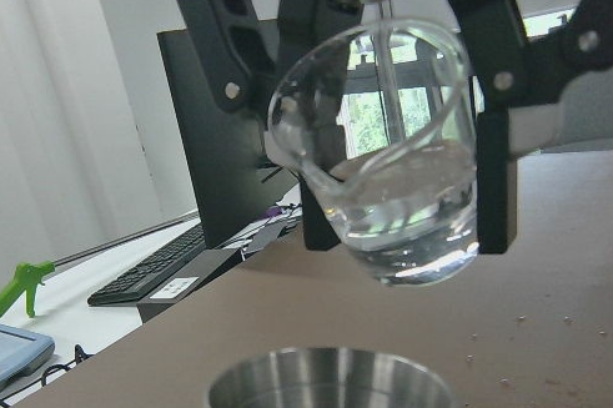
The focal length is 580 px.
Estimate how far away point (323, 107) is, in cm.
14.4
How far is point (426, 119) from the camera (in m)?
0.137
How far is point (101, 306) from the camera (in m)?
1.143
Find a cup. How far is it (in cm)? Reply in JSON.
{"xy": [371, 114], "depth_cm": 14.0}
